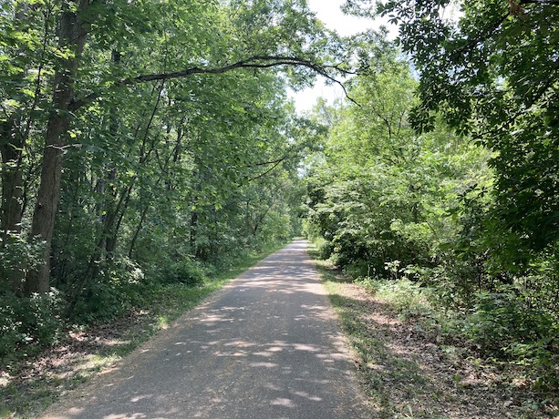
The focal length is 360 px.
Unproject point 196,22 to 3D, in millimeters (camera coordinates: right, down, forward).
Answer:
(-2035, -4596, 8773)

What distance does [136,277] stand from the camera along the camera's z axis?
388 inches

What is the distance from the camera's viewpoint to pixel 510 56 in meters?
4.59

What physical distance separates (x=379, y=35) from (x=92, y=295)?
9.67m

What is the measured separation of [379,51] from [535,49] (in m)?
5.25

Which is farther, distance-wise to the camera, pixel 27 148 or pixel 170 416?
pixel 27 148

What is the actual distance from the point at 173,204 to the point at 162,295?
389 cm

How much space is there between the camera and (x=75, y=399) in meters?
4.63

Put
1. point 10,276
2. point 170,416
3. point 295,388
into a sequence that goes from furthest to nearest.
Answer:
point 10,276
point 295,388
point 170,416

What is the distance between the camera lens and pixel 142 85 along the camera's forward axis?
9.28m

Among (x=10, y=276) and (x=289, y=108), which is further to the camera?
(x=289, y=108)

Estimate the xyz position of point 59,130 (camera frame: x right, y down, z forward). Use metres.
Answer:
(-4.47, -1.61, 7.28)

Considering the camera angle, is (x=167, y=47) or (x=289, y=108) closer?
(x=167, y=47)

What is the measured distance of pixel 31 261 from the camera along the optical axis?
660 centimetres

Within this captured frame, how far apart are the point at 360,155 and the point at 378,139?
108cm

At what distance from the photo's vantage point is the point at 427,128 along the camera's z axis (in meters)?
5.21

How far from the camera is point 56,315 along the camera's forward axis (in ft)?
26.7

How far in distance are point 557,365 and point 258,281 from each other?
11738 millimetres

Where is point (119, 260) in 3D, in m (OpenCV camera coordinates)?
(-4.27, 1.38, 9.58)

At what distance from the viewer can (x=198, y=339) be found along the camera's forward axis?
710 cm

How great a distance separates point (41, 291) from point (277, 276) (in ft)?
35.7

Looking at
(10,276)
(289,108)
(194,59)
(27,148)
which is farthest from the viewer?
(289,108)

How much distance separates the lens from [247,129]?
945 cm
